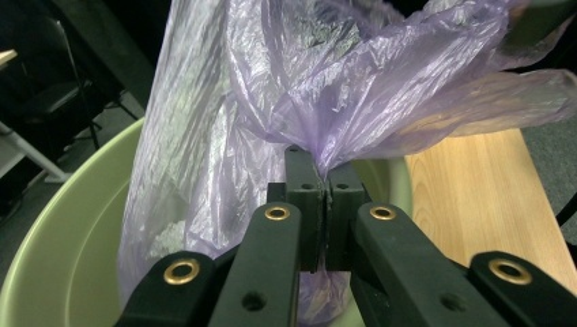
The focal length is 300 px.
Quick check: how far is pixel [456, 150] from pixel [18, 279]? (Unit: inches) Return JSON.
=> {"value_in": 16.6}
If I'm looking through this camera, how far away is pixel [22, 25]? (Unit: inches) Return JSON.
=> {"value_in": 63.6}
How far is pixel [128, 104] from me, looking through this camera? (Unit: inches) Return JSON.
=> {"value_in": 82.5}
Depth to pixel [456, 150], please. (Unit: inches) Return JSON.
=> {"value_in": 14.6}
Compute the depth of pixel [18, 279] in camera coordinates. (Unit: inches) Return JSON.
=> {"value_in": 5.9}
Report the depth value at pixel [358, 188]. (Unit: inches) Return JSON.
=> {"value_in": 3.4}
